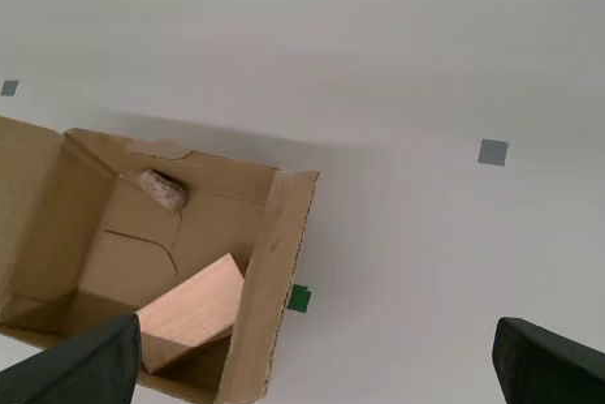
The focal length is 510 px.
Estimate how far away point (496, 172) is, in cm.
49.5
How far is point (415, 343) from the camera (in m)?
0.473
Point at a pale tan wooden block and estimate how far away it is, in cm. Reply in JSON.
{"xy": [201, 308], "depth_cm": 48.1}
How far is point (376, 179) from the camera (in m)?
0.522
